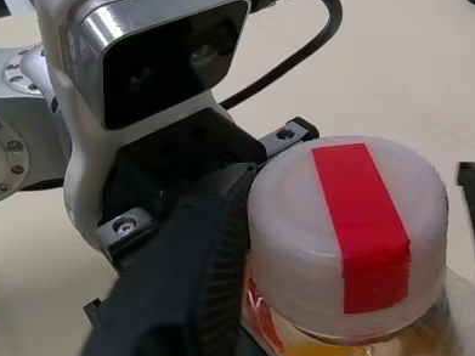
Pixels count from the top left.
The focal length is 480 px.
The real width of the red vertical label strip seen at [372, 236] is roughly 0.012 meters.
The overall length of the red vertical label strip seen at [372, 236] works out to 0.034 meters.
